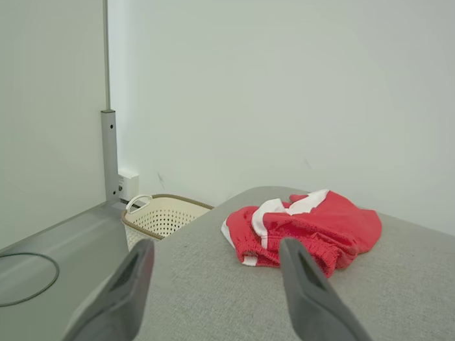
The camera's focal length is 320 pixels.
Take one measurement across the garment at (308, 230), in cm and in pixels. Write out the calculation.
True size ≈ 20.2 cm
Edges: (226, 218), (377, 240)
Apparent size = √((377 − 226)² + (240 − 218)²) = 153 px
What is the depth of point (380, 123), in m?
0.646
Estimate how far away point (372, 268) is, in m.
0.369
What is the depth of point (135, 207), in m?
1.007
